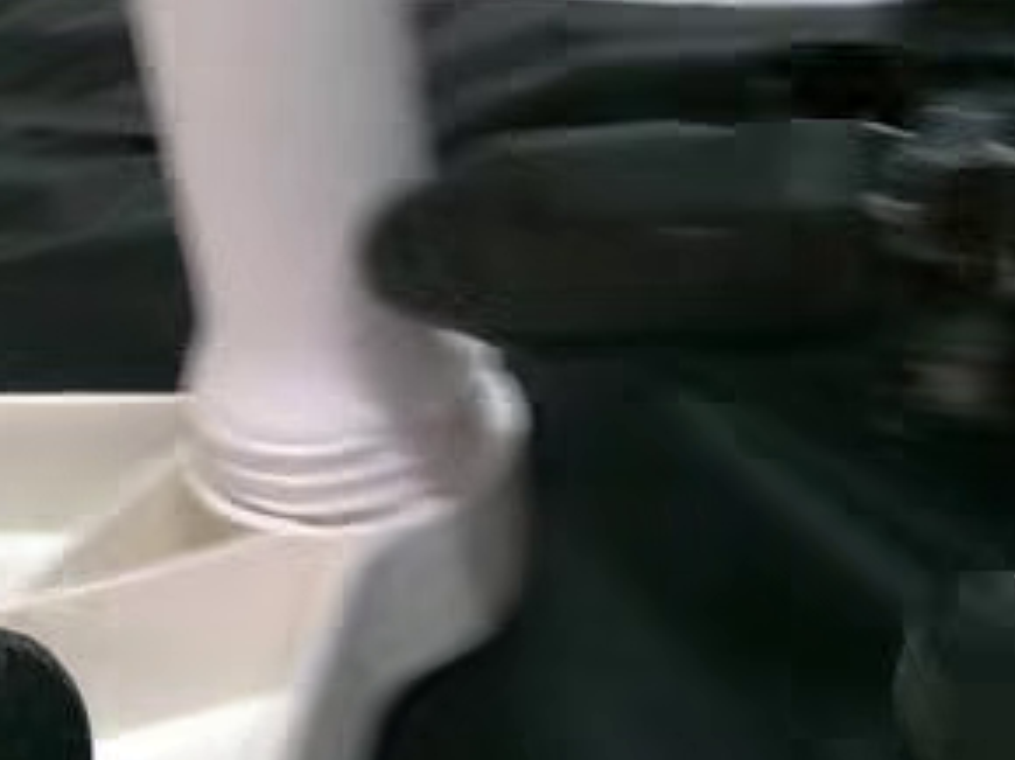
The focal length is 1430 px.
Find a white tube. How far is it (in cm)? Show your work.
Pixel: (330, 408)
Endpoints: (151, 80), (408, 45)
Size in pixels = sqrt((408 - 151)**2 + (80 - 45)**2) = 259 px
Physical size ~ 3.6 cm
Distance = focal length * physical size / size in pixels = 1430 * 3.6 / 259 = 19.9 cm
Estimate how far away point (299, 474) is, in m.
0.22
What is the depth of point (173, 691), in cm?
21.7
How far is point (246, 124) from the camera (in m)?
0.20
